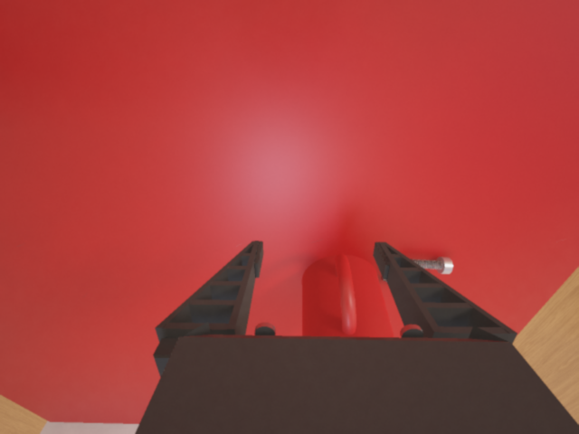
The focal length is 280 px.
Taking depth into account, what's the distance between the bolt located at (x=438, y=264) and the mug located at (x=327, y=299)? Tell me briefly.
10.8 cm
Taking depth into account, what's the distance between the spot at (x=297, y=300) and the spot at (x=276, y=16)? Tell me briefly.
25.4 cm
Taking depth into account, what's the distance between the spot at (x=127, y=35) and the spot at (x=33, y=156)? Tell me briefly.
12.4 cm
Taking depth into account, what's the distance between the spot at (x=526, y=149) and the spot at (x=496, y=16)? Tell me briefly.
9.1 cm
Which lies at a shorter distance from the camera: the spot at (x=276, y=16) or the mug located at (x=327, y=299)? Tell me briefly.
The spot at (x=276, y=16) is nearer.
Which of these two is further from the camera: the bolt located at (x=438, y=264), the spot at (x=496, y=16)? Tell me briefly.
The bolt located at (x=438, y=264) is further.
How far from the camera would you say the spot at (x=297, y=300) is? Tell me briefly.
30.4 cm, roughly.
